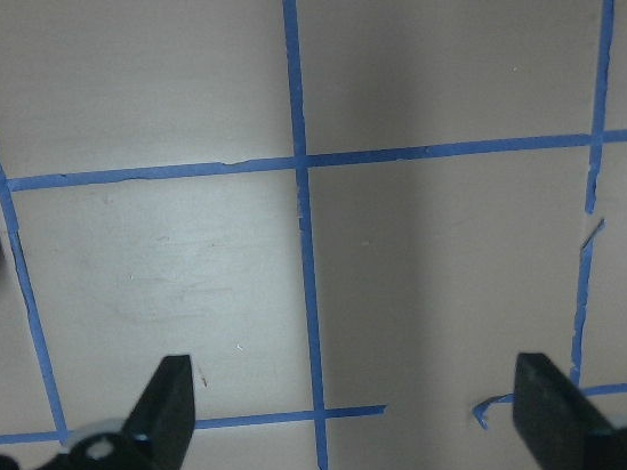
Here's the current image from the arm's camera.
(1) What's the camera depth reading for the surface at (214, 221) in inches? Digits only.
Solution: 17.0
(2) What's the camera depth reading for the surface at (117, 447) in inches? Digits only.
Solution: 3.9
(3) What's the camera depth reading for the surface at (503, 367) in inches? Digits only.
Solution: 18.4
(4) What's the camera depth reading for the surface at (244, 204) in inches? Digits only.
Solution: 17.0
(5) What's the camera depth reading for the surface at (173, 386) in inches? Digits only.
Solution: 4.8
